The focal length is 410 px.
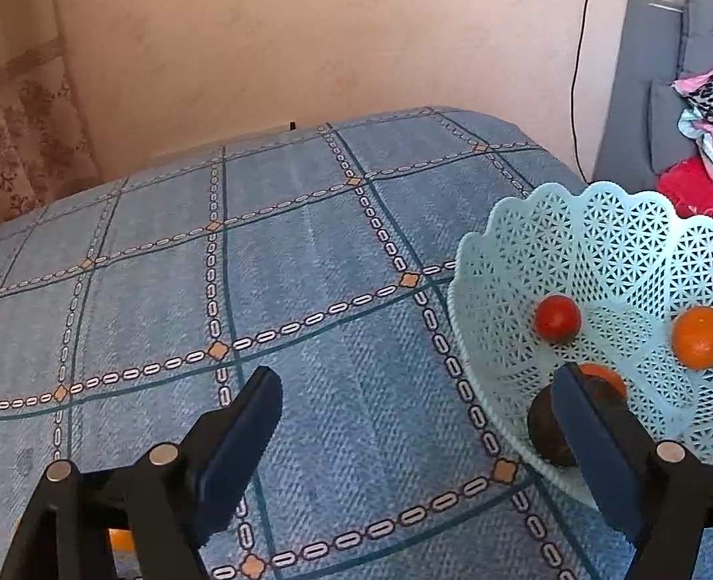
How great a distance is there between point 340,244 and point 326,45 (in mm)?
849

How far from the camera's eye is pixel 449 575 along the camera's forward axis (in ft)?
0.467

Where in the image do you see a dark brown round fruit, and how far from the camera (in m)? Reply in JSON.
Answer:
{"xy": [544, 430], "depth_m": 0.133}

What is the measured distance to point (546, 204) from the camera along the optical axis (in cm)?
22.7

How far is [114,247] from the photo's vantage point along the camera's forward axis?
0.320 metres

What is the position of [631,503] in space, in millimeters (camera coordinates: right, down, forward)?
(50, 43, 57)

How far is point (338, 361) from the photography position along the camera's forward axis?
22.5 cm

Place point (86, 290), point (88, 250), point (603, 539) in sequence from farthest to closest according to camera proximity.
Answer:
point (88, 250) > point (86, 290) > point (603, 539)

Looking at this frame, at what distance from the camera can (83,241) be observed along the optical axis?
1.088 feet

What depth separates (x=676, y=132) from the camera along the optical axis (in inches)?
37.18

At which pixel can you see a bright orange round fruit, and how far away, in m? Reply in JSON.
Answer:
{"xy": [701, 338], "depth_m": 0.164}

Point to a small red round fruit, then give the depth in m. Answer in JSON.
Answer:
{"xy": [557, 318], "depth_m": 0.201}

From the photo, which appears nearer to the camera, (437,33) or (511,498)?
(511,498)

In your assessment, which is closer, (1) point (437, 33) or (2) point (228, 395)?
(2) point (228, 395)

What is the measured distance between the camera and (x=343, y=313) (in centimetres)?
24.8

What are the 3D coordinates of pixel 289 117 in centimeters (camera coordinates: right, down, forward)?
(-19.2, -45.6, 102.0)

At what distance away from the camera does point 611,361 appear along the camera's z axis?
19.5 centimetres

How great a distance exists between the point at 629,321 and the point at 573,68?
4.105ft

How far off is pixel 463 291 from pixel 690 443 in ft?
0.496

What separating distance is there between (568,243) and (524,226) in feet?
0.122
